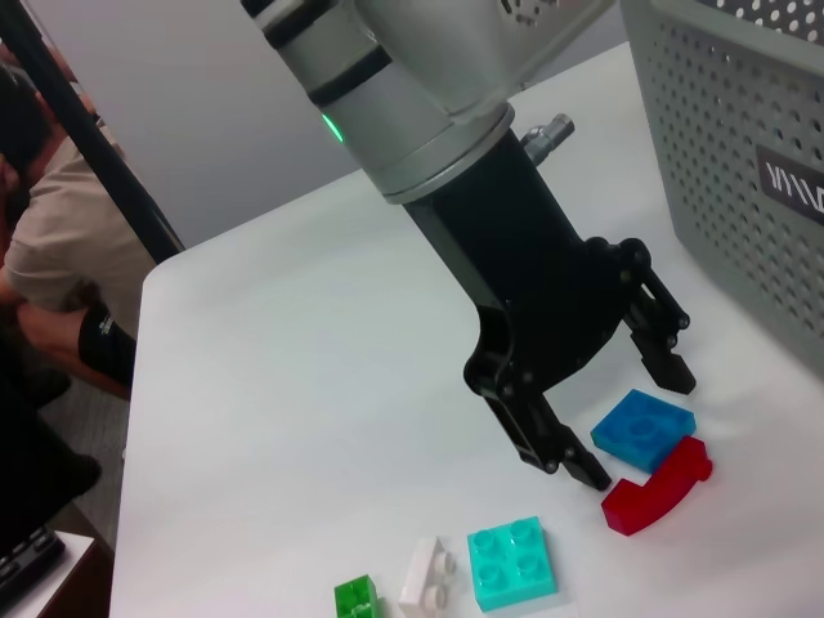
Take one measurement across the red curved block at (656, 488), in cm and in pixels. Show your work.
True size ≈ 5.0 cm
Edge pixels: (607, 521), (707, 455)
Size in the image = √((707 - 607)² + (521 - 455)²) = 120 px
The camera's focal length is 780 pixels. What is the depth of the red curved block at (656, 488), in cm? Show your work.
Distance from the camera = focal length × true size / size in the image = 780 × 5.0 / 120 = 32.5 cm
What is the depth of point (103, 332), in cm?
150.2
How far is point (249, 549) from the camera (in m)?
0.392
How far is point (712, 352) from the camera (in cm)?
38.1
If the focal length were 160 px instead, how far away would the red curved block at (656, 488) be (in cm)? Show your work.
Distance from the camera = focal length × true size / size in the image = 160 × 5.0 / 120 = 6.7 cm
